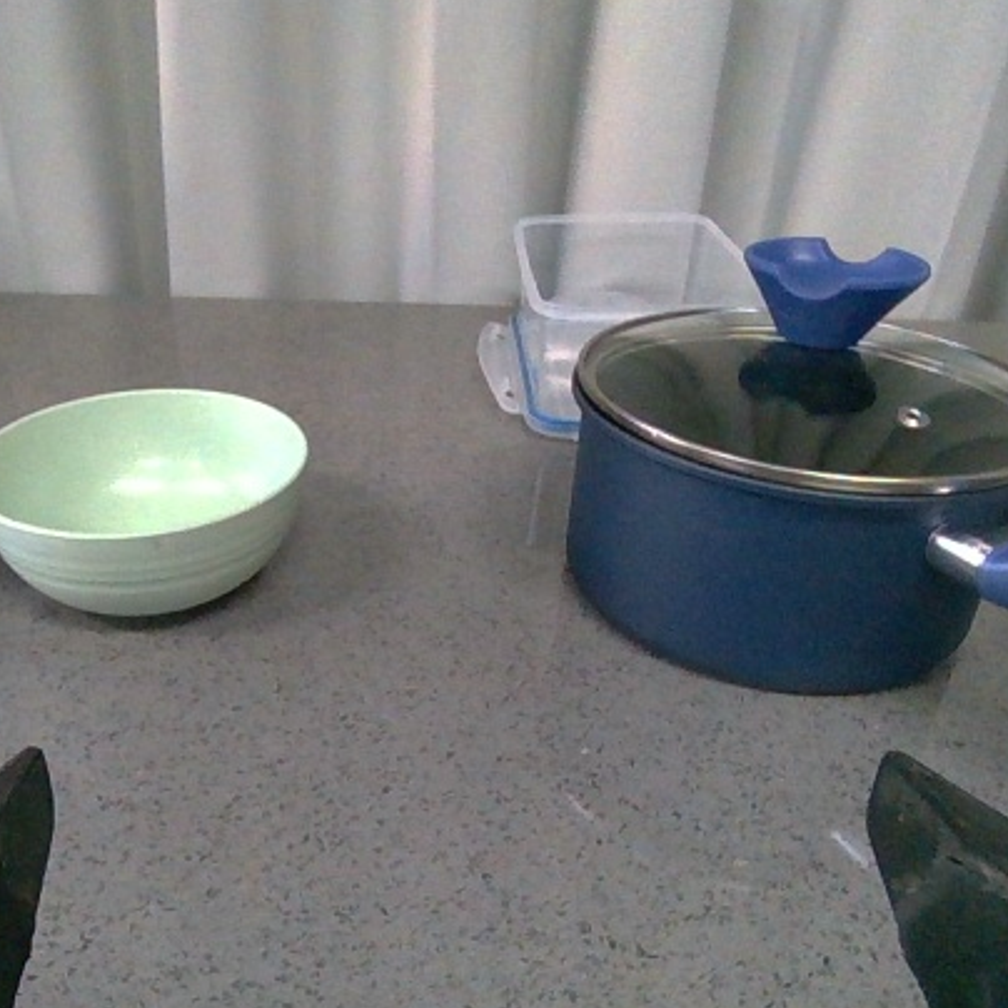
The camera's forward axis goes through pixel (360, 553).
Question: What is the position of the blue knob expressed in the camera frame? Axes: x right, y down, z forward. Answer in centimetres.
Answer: (15.8, -8.5, 33.4)

